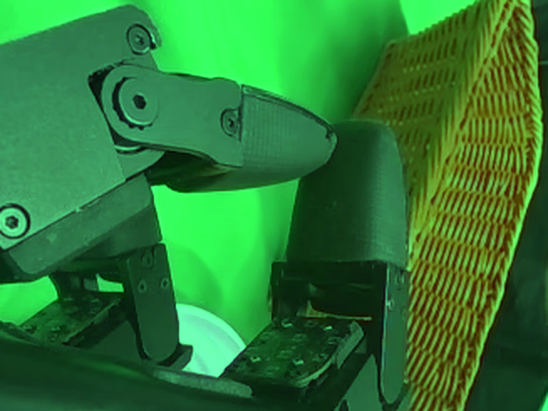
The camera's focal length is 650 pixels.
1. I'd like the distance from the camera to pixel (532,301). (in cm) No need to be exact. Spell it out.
ninety-one centimetres
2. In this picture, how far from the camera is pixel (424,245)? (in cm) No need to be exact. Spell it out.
fifty centimetres
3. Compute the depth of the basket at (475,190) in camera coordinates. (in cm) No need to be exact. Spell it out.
fifty-two centimetres
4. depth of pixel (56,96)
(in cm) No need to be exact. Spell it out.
eight centimetres
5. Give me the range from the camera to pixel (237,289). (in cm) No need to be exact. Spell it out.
thirty-three centimetres
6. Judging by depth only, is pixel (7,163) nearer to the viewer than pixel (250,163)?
yep
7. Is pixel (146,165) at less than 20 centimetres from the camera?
yep
